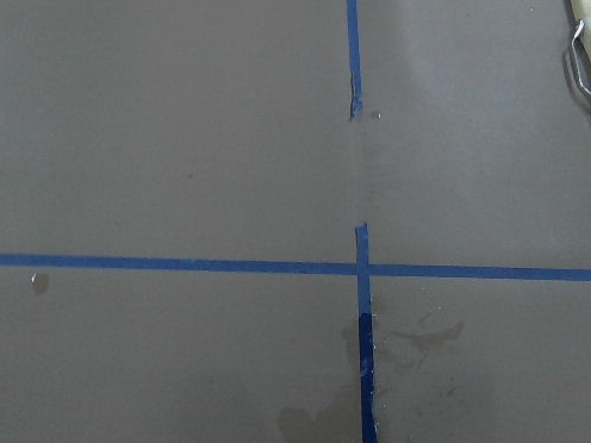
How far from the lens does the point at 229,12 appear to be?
21.66 inches

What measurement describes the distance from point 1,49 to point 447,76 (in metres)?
0.414

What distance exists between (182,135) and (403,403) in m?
0.285

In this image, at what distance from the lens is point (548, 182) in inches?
18.90

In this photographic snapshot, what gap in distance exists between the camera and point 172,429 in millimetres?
380

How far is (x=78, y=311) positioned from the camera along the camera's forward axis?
1.357 ft

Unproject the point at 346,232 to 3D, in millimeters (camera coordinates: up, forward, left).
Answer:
(-9, 451, -41)

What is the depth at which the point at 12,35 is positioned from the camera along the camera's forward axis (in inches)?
20.67

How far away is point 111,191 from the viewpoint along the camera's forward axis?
458 mm

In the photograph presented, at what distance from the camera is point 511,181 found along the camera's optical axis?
479mm

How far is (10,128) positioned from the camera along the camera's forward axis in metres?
0.481

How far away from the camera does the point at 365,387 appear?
396 mm

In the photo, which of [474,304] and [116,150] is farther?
[116,150]

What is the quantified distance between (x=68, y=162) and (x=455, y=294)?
334 millimetres

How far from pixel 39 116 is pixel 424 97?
343mm

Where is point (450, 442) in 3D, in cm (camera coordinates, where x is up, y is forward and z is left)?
(-15.5, 38.2, -10.9)

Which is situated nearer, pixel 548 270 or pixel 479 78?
pixel 548 270

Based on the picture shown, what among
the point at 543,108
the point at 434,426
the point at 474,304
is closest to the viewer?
the point at 434,426

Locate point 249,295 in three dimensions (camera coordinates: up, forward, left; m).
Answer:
(-0.057, 0.423, 0.035)

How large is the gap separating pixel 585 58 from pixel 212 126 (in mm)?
370

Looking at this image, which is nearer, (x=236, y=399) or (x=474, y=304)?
(x=236, y=399)

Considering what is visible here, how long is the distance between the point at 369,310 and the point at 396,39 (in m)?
0.279

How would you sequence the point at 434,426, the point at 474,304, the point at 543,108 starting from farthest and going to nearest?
the point at 543,108
the point at 474,304
the point at 434,426
